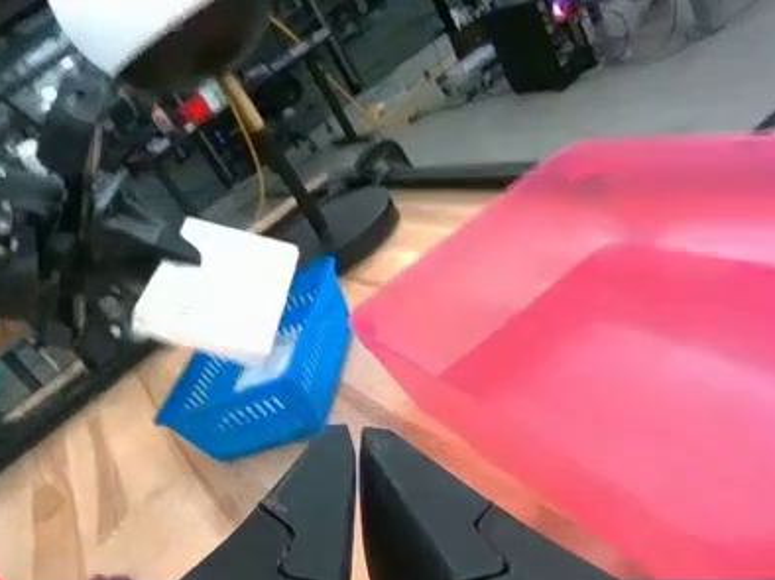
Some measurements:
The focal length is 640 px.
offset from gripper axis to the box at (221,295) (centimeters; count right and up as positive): (-7, -6)
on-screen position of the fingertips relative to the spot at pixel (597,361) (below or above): below
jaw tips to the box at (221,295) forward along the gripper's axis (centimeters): 31
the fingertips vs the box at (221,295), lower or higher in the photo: lower
